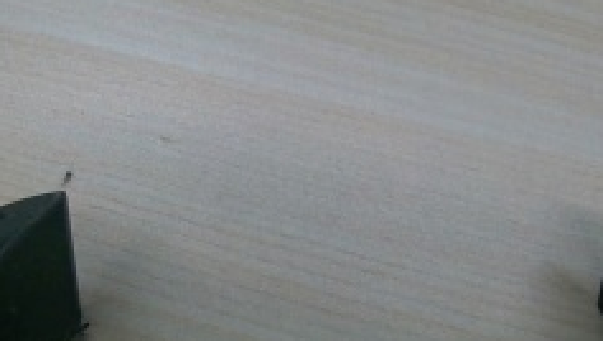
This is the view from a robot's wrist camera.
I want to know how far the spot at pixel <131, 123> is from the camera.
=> Around 0.118 metres
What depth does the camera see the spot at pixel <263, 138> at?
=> Around 0.117 metres
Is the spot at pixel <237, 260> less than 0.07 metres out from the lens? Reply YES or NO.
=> NO
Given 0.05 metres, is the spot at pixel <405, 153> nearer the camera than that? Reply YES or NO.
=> NO
